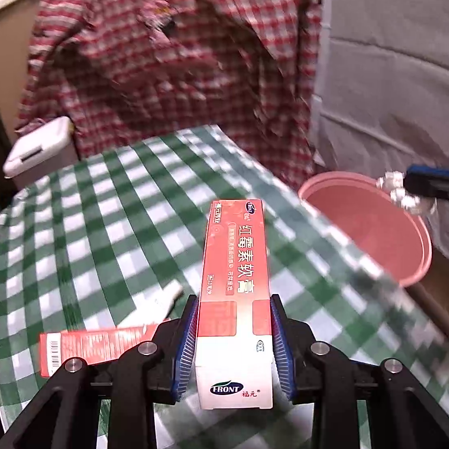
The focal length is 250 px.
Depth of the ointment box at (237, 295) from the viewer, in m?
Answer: 0.115 m
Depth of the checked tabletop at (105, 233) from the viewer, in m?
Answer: 0.290 m
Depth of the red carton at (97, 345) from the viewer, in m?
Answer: 0.152 m
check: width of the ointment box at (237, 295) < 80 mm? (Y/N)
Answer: Y
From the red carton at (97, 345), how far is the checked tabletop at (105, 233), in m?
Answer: 0.174 m
